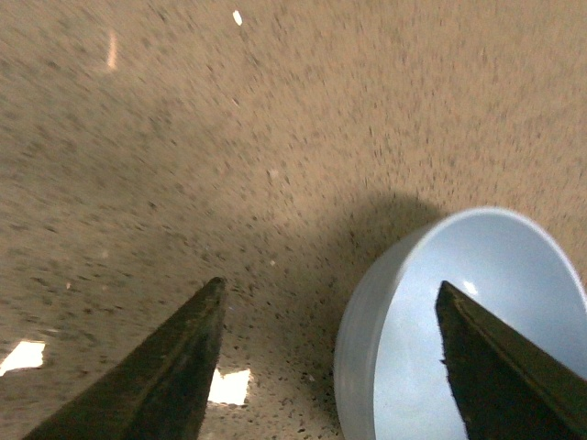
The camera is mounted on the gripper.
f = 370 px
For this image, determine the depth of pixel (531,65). Approximately 0.279 m
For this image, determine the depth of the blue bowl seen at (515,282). Approximately 0.185 m
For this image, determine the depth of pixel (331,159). Approximately 0.182 m
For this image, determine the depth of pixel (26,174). Approximately 0.125 m
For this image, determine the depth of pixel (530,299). Approximately 0.183 m
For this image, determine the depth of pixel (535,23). Approximately 0.291 m
